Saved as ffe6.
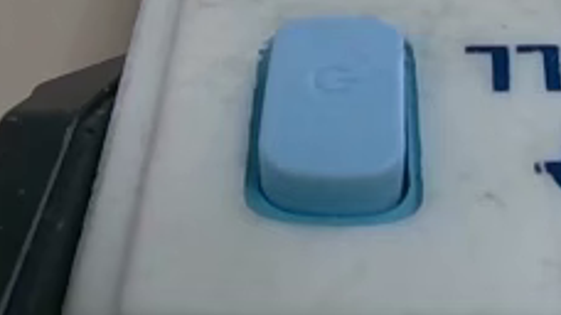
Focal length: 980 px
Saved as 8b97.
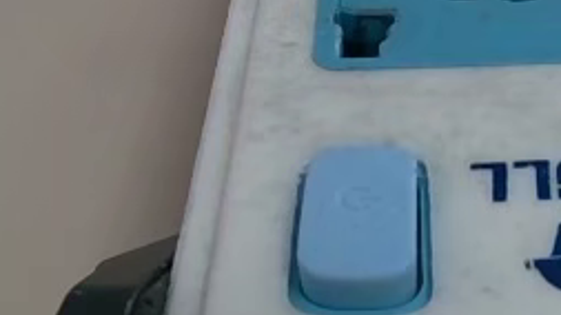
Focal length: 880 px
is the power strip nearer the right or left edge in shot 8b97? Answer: right
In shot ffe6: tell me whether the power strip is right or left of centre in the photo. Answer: right
